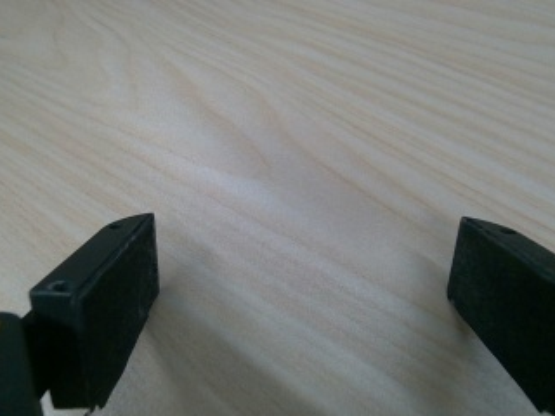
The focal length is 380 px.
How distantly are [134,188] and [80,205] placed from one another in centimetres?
1.7

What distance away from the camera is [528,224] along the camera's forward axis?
4.56 inches

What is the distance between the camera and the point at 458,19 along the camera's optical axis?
16.1cm

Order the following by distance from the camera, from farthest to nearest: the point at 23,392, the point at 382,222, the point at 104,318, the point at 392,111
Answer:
the point at 392,111 > the point at 382,222 > the point at 104,318 > the point at 23,392

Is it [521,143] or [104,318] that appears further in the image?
[521,143]

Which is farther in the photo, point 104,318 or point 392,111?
point 392,111

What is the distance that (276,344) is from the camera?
0.318ft

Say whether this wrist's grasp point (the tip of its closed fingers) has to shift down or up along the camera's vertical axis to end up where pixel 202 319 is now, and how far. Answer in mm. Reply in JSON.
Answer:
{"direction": "down", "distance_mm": 23}

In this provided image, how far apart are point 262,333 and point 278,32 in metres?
0.120

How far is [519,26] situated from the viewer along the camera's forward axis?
0.160 meters

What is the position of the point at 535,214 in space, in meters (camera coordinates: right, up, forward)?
(0.079, -0.002, 0.117)

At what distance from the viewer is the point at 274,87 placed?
14.1cm

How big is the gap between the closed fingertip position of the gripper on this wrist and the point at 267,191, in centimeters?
1.6

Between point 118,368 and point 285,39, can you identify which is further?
point 285,39

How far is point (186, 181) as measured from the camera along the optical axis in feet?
0.394

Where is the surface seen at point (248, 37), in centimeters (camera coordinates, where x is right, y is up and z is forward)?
(-1.2, 7.0, 15.3)

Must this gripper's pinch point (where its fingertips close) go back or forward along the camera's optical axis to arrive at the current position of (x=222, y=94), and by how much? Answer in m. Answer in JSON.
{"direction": "forward", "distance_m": 0.025}

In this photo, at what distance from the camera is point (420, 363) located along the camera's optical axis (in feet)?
0.314

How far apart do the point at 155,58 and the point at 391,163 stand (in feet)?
0.324

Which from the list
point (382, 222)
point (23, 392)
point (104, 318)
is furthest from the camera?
point (382, 222)

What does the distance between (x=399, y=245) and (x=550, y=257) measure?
43 mm

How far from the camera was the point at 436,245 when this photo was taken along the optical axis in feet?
0.367

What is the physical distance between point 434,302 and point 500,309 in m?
0.029

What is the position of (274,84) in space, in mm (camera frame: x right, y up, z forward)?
(-1, 46, 141)

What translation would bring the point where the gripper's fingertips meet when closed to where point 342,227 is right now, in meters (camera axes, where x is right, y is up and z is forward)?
(0.014, 0.000, 0.001)

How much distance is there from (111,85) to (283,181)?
0.250 feet

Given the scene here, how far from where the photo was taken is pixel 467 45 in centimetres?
15.3
